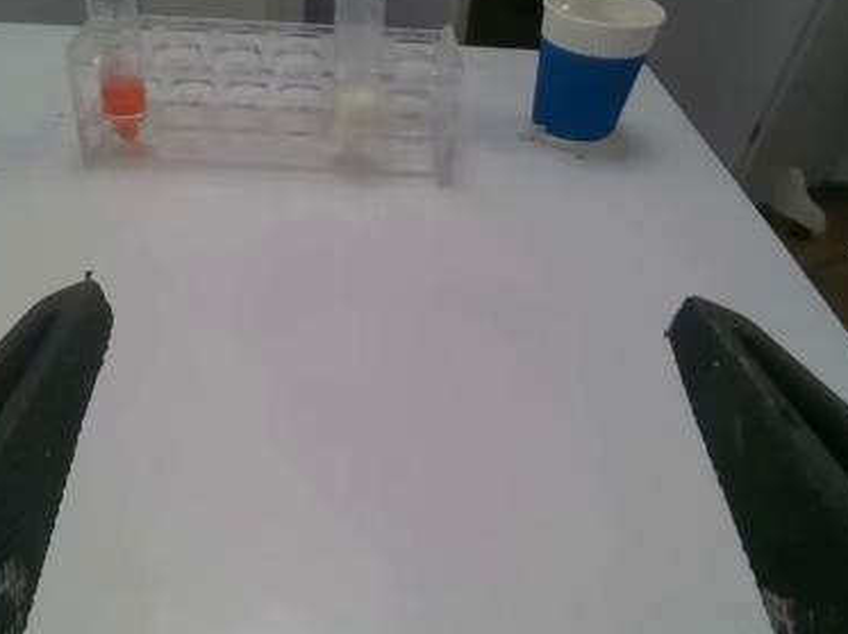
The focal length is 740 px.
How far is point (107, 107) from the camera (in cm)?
46.5
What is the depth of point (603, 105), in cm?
49.6
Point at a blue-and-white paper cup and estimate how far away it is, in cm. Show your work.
Pixel: (599, 21)
Edges: (540, 60), (637, 70)
Apparent size = sqrt((637 - 540)^2 + (70 - 60)^2) = 98 px
Actual size ≈ 6.3 cm
Distance from the camera = focal length * actual size / apparent size = 740 * 6.3 / 98 = 47.6 cm
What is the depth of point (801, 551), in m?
0.088
